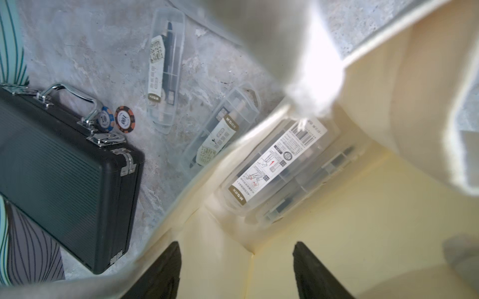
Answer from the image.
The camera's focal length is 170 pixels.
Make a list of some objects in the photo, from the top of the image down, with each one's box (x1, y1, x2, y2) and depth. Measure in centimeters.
clear plastic pen case: [147, 8, 185, 134]; 21.0 cm
black briefcase: [0, 83, 144, 274]; 24.5 cm
clear plastic pen case: [179, 83, 261, 178]; 19.4 cm
poker chip: [115, 106, 135, 133]; 27.2 cm
poker chip: [96, 106, 115, 132]; 28.6 cm

